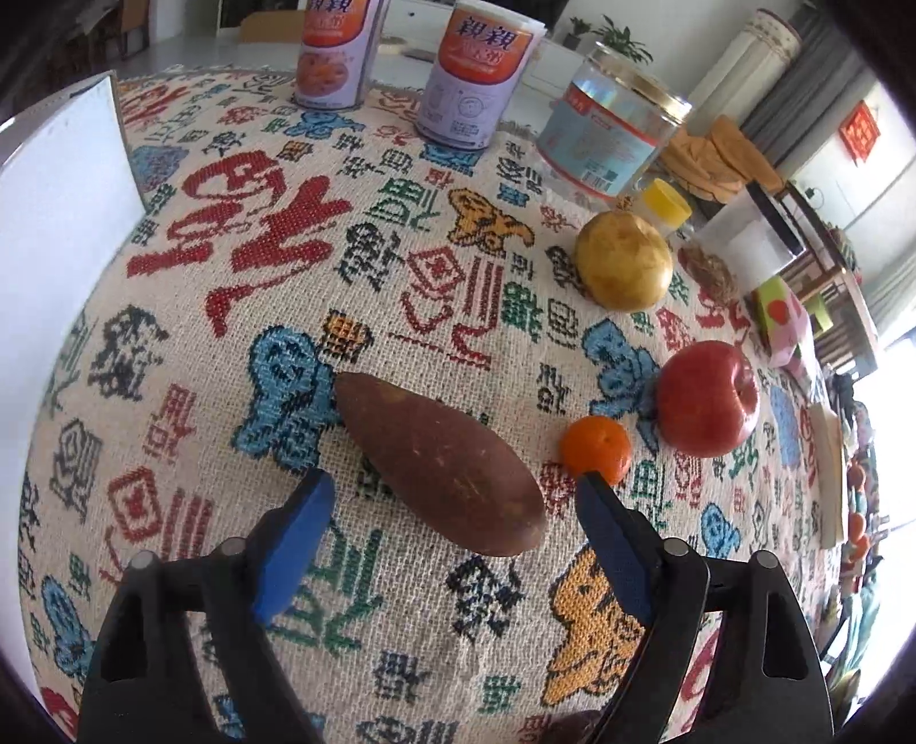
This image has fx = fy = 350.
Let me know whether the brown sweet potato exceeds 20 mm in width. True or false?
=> true
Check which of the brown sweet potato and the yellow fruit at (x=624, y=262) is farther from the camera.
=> the yellow fruit
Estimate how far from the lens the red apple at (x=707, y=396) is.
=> around 144 mm
